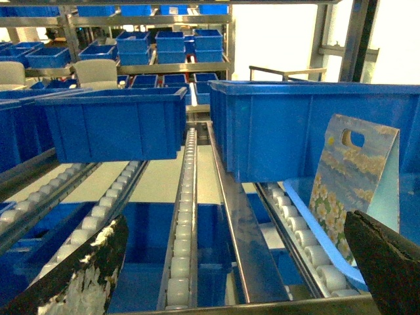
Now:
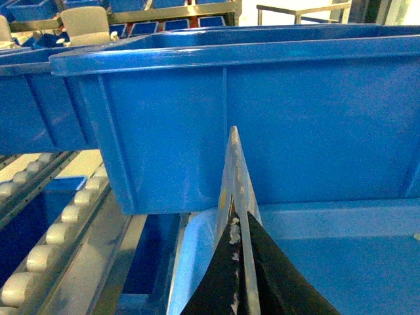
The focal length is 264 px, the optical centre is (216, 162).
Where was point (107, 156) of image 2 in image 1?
[241, 147]
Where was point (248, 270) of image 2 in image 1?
on the gripper
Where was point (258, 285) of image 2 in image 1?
on the gripper
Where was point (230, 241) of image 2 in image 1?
on the gripper
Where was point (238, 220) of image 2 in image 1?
on the gripper
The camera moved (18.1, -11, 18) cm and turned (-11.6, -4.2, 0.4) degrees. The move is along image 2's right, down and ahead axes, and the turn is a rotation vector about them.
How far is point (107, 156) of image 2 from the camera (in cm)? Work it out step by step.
In image 1: (241, 147)
Lens distortion: small
Corrected for the turn = (241, 147) rotated by (11.6, 4.2, -0.4) degrees = (262, 91)
Shift in x = 262 - 107 = 155 px
Pixels from centre = 262 - 216 = 46 px
Depth = (focal length · move right - pixels from centre · move ahead) / shift = (264 · 18.1 - 46 · 18) / 155 = (4778.4 - 828) / 155 = 3950.4 / 155 = 25.5 cm
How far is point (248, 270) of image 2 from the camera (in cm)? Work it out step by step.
In image 1: it moves with the camera, so can't triangulate
Depth by eye ≈ 7.0 cm
